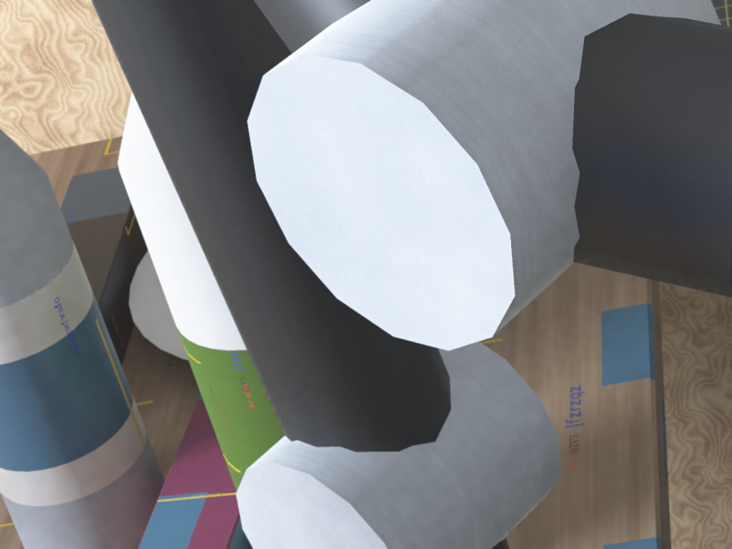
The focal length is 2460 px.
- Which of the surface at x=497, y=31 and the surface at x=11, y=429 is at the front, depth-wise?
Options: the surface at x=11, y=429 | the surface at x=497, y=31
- the surface at x=497, y=31
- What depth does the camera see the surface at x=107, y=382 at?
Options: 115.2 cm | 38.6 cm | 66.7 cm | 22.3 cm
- 115.2 cm
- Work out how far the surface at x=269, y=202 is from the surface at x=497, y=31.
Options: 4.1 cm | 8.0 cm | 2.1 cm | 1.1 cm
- 8.0 cm
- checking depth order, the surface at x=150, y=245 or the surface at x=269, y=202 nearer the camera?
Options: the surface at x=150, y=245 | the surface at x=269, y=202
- the surface at x=269, y=202
